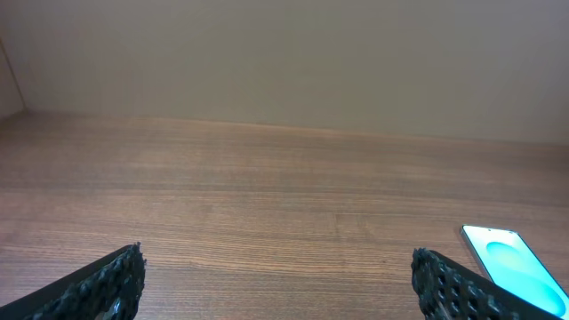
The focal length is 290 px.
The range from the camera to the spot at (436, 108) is 61.4 cm.
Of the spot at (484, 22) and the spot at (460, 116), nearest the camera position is the spot at (484, 22).
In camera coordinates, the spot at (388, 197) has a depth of 43.1 cm.
